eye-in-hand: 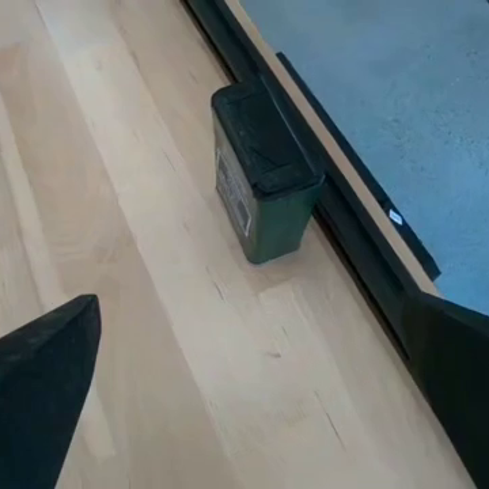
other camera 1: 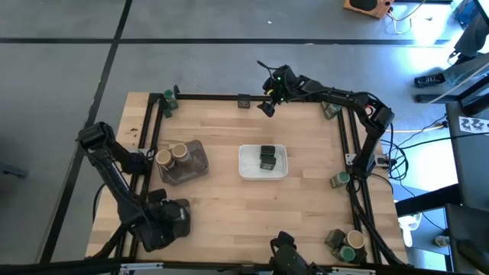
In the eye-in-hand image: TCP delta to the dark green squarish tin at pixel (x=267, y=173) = Right 1 inch; up 1 inch; forward 3 inches.
